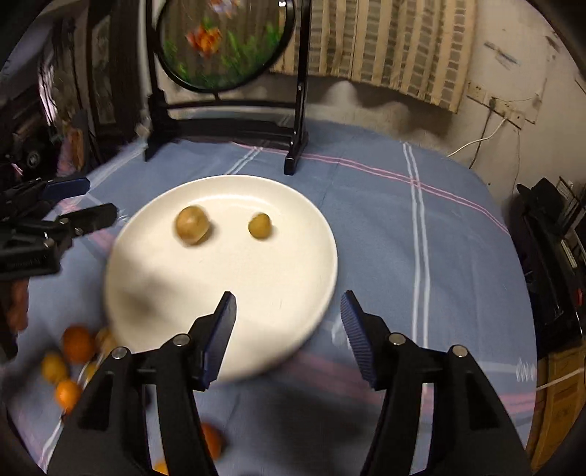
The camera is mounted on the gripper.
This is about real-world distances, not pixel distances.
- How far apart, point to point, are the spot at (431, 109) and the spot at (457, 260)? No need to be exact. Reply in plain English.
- Close to 33 inches.
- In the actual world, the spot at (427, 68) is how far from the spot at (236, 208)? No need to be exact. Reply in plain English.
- I get 32 inches.
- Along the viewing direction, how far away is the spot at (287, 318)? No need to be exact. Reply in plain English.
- Roughly 8 inches.
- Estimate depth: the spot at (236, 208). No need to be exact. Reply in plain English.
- About 11 inches from the camera.
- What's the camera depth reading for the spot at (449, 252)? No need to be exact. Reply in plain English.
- 10 inches.
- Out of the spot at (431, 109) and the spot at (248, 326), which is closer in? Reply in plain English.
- That would be the spot at (248, 326).
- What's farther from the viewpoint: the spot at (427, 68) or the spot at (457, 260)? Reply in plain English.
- Farther: the spot at (427, 68)
